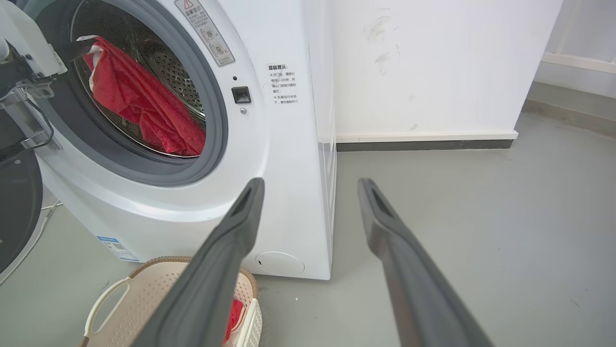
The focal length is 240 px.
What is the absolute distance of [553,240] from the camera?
585mm

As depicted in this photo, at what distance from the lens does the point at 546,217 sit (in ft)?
2.111

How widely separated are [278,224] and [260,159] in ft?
0.468

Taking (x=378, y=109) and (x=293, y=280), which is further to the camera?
(x=378, y=109)

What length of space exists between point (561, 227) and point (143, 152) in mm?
1075

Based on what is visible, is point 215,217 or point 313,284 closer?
point 215,217

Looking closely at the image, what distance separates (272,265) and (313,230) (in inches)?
6.98

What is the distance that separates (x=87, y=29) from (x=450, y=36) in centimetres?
92.3

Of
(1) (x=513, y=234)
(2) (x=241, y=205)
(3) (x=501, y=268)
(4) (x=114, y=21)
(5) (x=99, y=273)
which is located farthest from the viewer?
(5) (x=99, y=273)

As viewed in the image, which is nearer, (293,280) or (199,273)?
(199,273)

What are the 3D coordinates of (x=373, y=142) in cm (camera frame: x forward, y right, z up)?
(98.5, 28.2, 11.0)

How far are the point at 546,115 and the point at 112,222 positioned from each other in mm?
1711

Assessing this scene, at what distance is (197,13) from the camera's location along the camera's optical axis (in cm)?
26.7

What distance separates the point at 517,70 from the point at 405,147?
43.0cm

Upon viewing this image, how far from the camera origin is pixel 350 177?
892mm

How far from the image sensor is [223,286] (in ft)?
0.217

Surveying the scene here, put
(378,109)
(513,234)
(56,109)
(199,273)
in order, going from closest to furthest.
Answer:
(199,273)
(56,109)
(513,234)
(378,109)

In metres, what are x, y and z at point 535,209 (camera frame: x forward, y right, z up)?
(0.671, 0.683, -0.120)

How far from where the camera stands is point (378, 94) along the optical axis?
869mm

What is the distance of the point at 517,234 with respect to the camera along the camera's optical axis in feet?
2.022

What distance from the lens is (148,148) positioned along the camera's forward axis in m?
0.526

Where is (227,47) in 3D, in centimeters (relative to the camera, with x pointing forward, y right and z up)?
(28.5, -9.3, 14.6)

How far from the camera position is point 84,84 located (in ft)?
1.467
